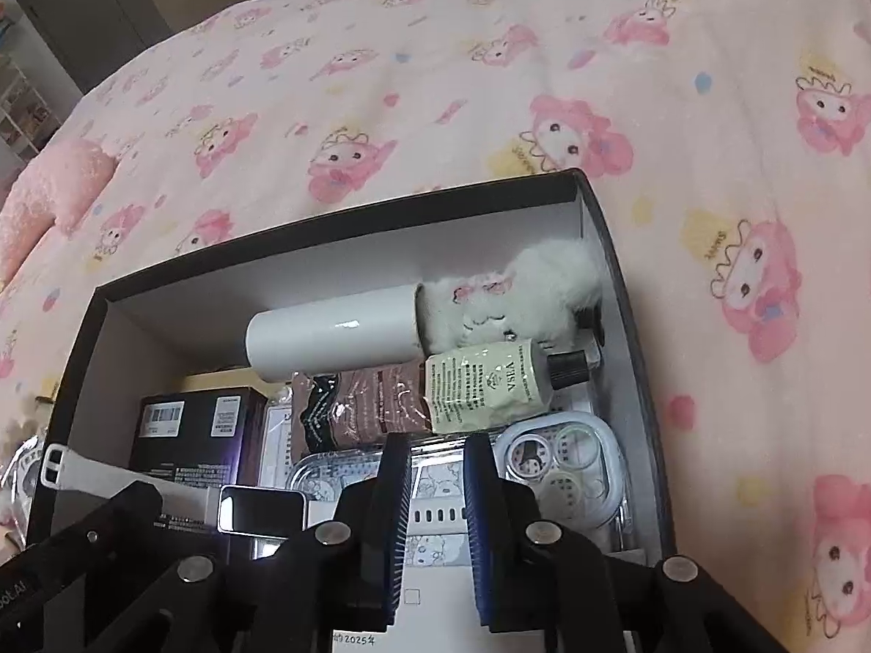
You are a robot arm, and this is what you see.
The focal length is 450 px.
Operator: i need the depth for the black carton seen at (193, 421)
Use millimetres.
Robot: about 240 mm
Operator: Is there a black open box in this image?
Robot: yep
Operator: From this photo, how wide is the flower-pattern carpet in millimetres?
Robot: not in this picture
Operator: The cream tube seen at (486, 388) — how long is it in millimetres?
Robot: about 67 mm
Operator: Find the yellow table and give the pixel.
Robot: not visible
